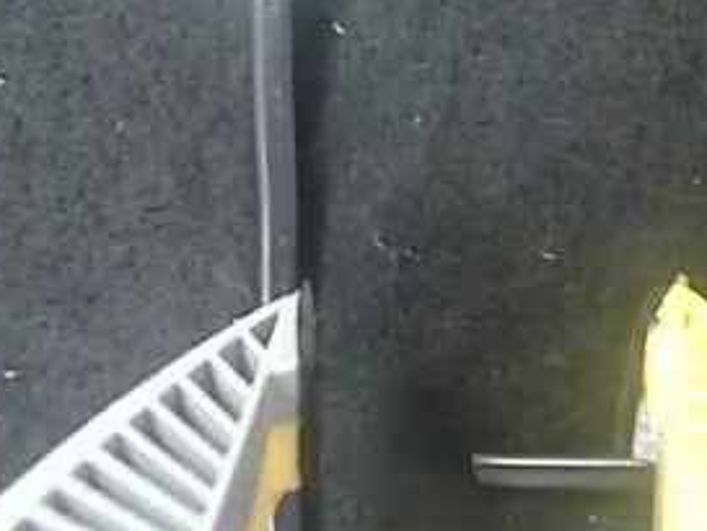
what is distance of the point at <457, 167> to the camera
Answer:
Approx. 13.6 cm
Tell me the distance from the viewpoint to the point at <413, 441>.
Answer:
Approx. 14.0 cm
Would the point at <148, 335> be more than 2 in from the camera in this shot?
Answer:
Yes
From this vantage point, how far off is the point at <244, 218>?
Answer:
Approx. 14.2 cm
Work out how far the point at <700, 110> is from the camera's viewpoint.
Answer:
Approx. 13.5 cm
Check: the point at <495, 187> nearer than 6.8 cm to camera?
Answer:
No
